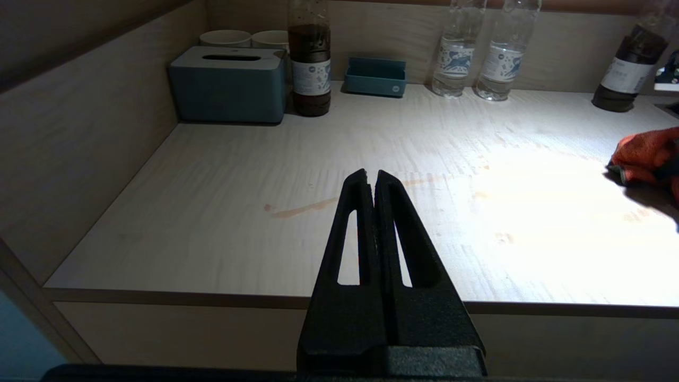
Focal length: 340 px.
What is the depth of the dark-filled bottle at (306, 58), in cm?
50.2
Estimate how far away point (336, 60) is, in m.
0.668
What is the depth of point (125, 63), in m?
0.384
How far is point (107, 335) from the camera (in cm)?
33.0
